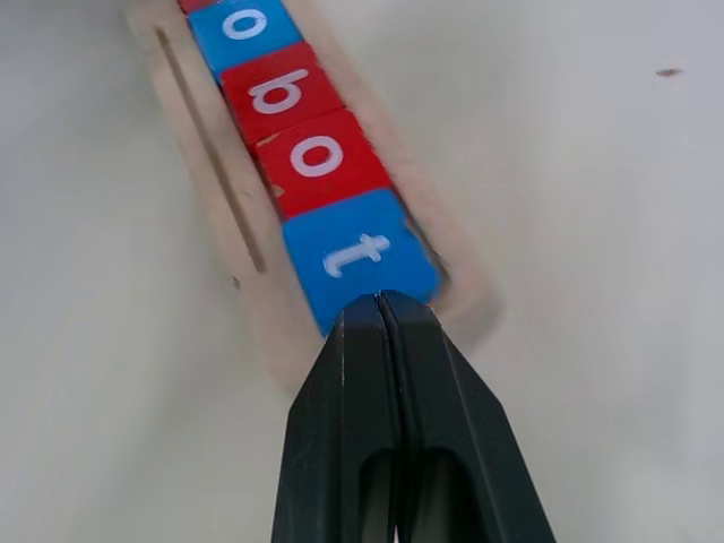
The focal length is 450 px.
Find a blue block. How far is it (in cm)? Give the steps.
Location: (353, 248)
Opposite edges: (300, 280), (417, 239)
Size in the image = sqrt((417 - 300)^2 + (280 - 239)^2) = 124 px
Actual size ≈ 2.9 cm
Distance = focal length * actual size / size in the image = 450 * 2.9 / 124 = 10.5 cm
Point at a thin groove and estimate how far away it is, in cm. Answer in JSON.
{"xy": [255, 253], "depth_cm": 11.3}
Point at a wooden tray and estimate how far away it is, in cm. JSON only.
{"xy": [242, 215], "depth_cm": 11.9}
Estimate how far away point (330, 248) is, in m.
0.105
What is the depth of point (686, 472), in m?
0.102
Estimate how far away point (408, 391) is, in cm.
6.3
